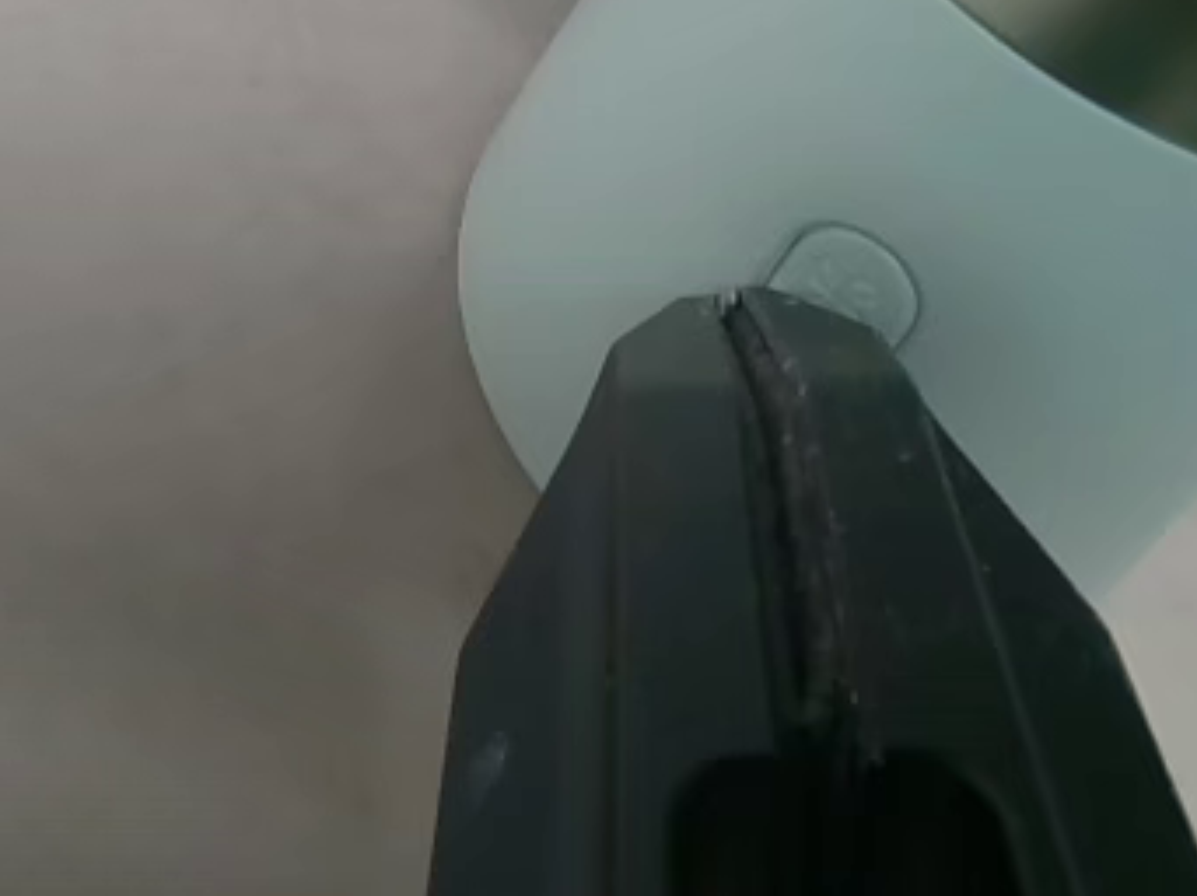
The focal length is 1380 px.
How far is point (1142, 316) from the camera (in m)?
0.096
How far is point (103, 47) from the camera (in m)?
0.139
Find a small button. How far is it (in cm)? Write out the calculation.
Pixel: (852, 267)
Endpoints: (789, 249), (920, 309)
Apparent size = sqrt((920 - 789)^2 + (309 - 249)^2) = 144 px
Physical size: about 1.0 cm
Depth = focal length * physical size / apparent size = 1380 * 1.0 / 144 = 9.6 cm
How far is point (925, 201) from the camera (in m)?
0.094
